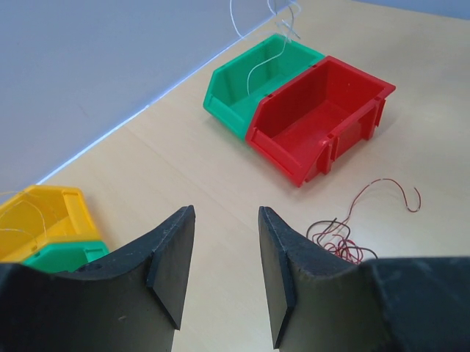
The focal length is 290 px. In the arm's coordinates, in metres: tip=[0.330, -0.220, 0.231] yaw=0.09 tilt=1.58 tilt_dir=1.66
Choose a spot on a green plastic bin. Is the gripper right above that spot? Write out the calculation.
Green plastic bin: pixel (229, 96)
Where the gripper would land: (274, 318)
Gap right in the picture ≈ -0.045 m
Gap up in the picture ≈ 0.362 m
Picture right, in the arm's axes = (cos(yaw), sin(yaw)) = (cos(0.09), sin(0.09)) = (0.996, 0.090)
Picture up, in the arm's axes = (-sin(yaw), cos(yaw)) = (-0.090, 0.996)
Move = gap right × picture right + gap up × picture up = -0.045 × (0.996, 0.090) + 0.362 × (-0.090, 0.996) = (-0.077, 0.357) m
New position = tip + move = (0.330, -0.220) + (-0.077, 0.357) = (0.253, 0.137) m
Distance to move = √((-0.077)² + 0.357²) = 0.365 m
Lined up (within 0.02 m)? 0.365 ≥ 0.02, so no
